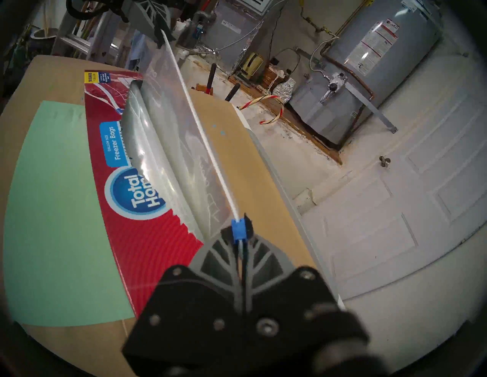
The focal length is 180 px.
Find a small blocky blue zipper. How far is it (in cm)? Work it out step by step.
Location: (239, 231)
Edges: (237, 219), (240, 240)
Size in the image = sqrt((240 - 237)**2 + (240 - 219)**2) = 21 px
Real size ~ 1.3 cm
Distance from the camera = focal length * real size / size in the image = 180 * 1.3 / 21 = 11.1 cm
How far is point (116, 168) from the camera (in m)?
0.209
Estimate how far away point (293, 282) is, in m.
0.067
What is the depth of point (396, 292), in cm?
64.9
